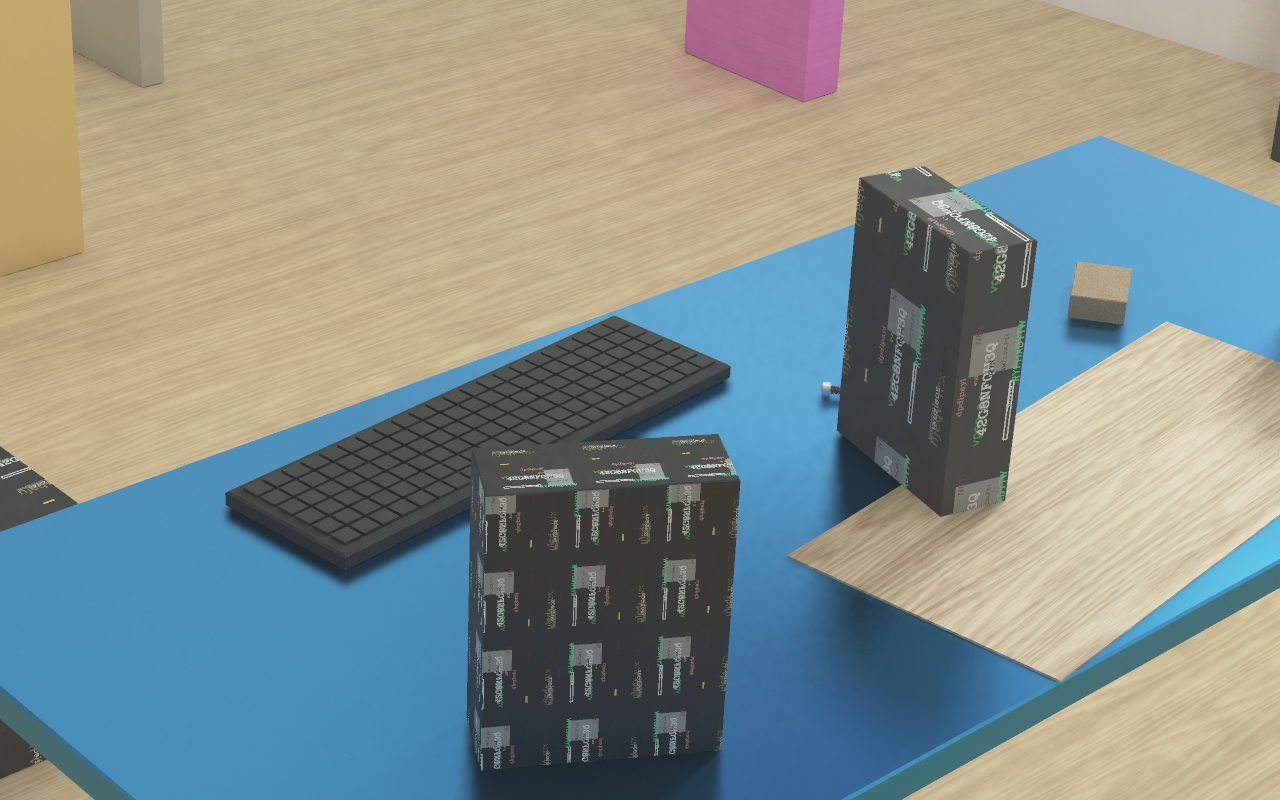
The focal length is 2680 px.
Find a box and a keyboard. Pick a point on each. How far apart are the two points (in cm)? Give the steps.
Box: pixel (935, 338), depth: about 199.3 cm
Keyboard: pixel (437, 435), depth: about 208.2 cm
Difference in the image plane: about 38.4 cm
Depth difference = 208.2 - 199.3 = 8.9 cm
Distance = sqrt(difference in the image plane^2 + depth difference^2) = sqrt(38.4^2 + 8.9^2) = 39.4 cm
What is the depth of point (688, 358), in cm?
221.9
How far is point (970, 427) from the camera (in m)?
2.008
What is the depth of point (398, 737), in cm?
175.4
